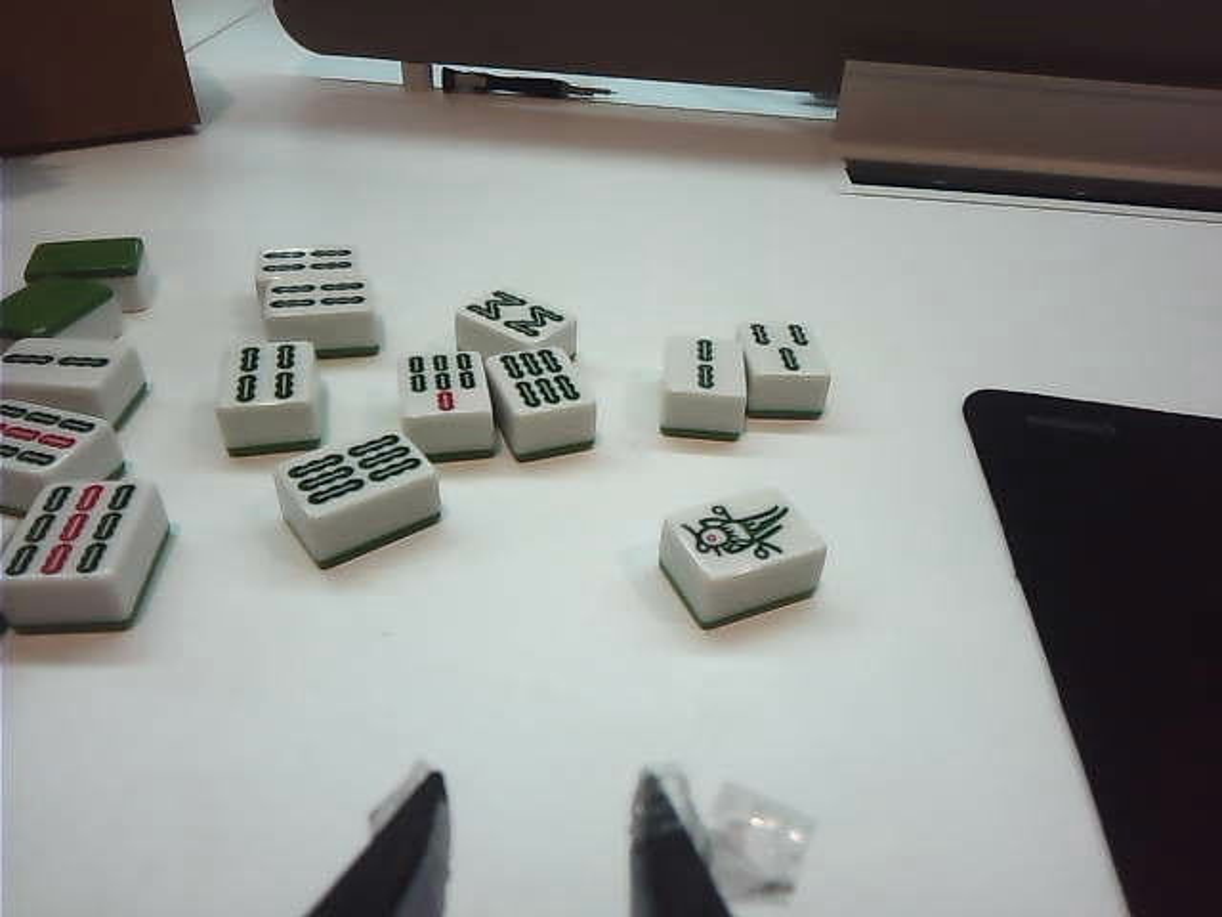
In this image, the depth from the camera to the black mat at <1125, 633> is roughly twenty-seven centimetres.
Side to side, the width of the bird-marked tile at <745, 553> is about five centimetres.
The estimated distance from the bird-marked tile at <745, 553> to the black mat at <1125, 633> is twelve centimetres.
